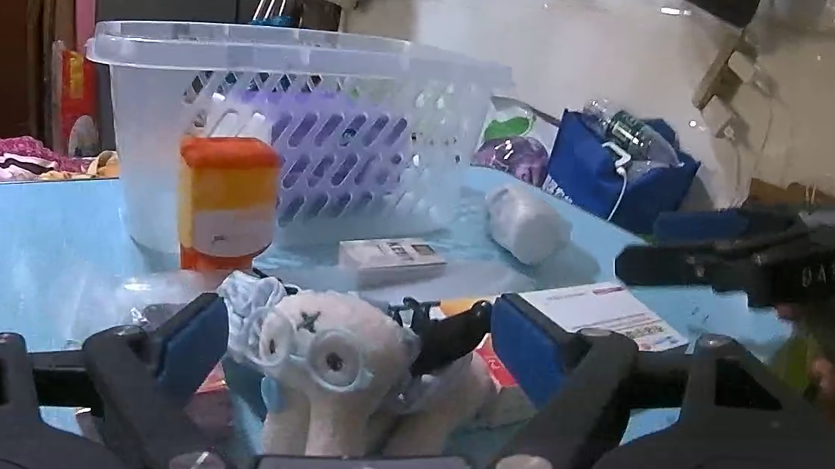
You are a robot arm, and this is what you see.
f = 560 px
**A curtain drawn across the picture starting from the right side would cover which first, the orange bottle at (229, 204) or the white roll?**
the white roll

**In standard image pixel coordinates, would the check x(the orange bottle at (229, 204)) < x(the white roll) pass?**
yes

